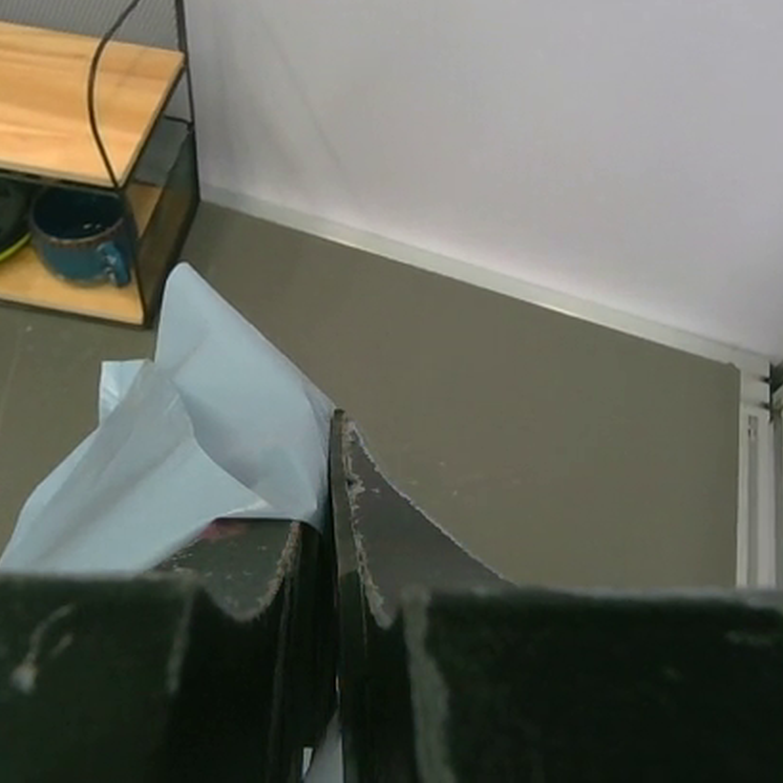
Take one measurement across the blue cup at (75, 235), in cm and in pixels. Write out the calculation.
True size ~ 8.0 cm
Edges: (32, 231), (134, 241)
Size in pixels = sqrt((134 - 32)**2 + (241 - 231)**2) = 102 px
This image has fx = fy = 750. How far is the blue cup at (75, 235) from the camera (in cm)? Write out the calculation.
Distance = focal length * true size / size in pixels = 750 * 8.0 / 102 = 58.8 cm
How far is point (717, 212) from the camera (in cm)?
60.5
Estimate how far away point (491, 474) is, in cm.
59.2
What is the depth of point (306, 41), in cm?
60.3
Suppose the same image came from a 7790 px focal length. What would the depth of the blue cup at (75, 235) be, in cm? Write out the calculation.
Distance = focal length * true size / size in pixels = 7790 * 8.0 / 102 = 611.0 cm
